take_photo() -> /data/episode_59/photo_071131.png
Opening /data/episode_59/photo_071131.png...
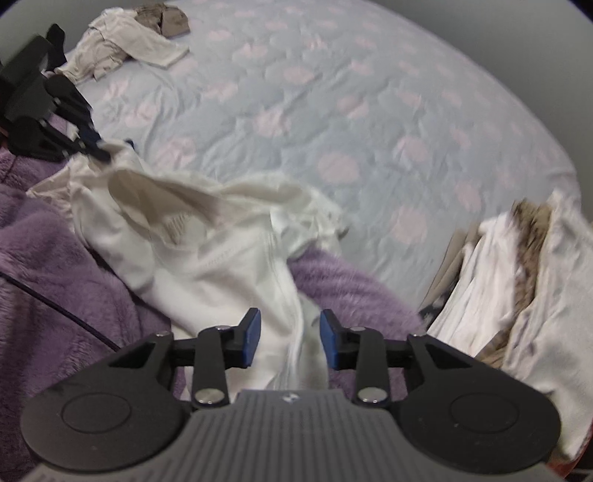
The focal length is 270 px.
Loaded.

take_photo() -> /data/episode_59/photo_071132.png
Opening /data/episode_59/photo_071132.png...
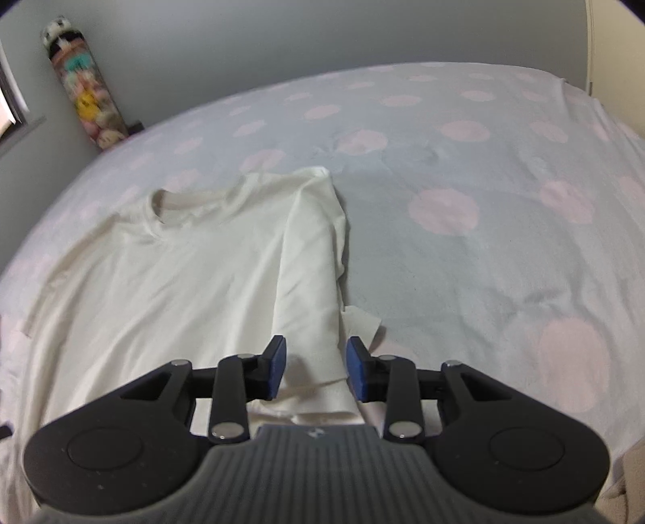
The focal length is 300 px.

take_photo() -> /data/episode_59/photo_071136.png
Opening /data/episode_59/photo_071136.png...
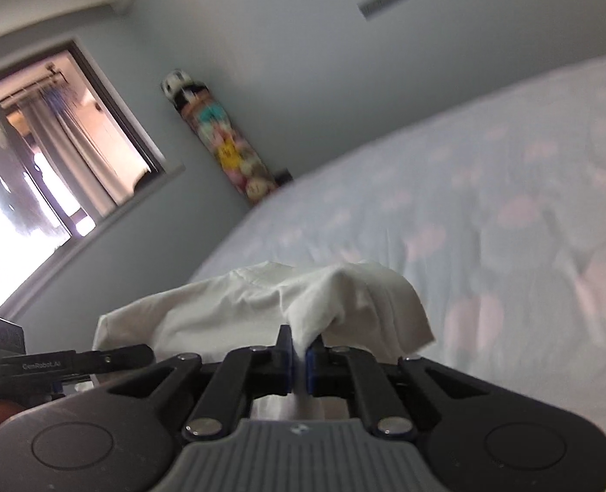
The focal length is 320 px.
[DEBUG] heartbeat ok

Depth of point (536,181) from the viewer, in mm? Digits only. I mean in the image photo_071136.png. 384
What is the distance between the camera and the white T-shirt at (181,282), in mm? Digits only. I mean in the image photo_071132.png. 297
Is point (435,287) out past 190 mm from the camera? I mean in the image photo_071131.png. yes
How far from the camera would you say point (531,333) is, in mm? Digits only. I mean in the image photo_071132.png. 176
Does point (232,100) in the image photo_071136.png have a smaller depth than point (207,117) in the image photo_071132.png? no
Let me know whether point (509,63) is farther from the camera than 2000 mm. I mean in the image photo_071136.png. no
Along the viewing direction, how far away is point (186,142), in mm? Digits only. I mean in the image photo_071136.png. 2113
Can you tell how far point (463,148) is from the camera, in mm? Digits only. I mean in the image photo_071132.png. 334
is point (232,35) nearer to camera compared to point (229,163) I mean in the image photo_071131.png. no
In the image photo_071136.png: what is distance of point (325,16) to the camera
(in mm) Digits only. 1488
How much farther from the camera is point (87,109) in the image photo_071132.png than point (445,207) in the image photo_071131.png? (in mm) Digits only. 859
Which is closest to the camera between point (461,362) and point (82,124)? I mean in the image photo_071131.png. point (461,362)
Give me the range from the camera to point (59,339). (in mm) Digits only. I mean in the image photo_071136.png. 1266
